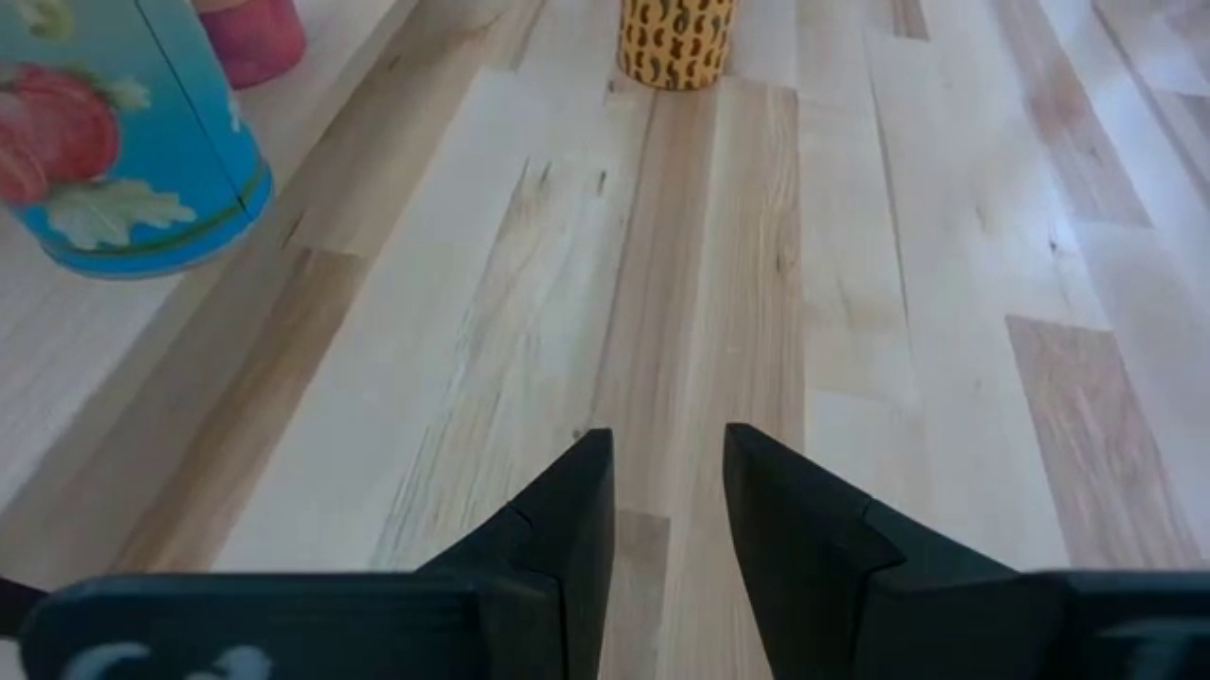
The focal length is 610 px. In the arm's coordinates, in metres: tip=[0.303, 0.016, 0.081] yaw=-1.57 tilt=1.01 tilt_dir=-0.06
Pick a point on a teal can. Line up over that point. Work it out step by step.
Teal can: at (137, 178)
Going straight down, the gripper lands at: (618, 596)
Offset right in the picture ≈ -0.137 m
Offset up in the picture ≈ 0.084 m
Picture right, in the arm's axes = (cos(yaw), sin(yaw)) = (cos(-1.57), sin(-1.57)) = (0.001, -1.000)
Picture up, in the arm's axes = (-sin(yaw), cos(yaw)) = (1.000, 0.001)
Move = offset right × picture right + offset up × picture up = -0.137 × (0.001, -1.000) + 0.084 × (1.000, 0.001) = (0.084, 0.137) m
Target = tip + move = (0.303, 0.016) + (0.084, 0.137) = (0.387, 0.153) m
Length of the move = √(0.084² + 0.137²) = 0.161 m
Lined up to begin with (within 0.02 m)? 0.161 ≥ 0.02, so no
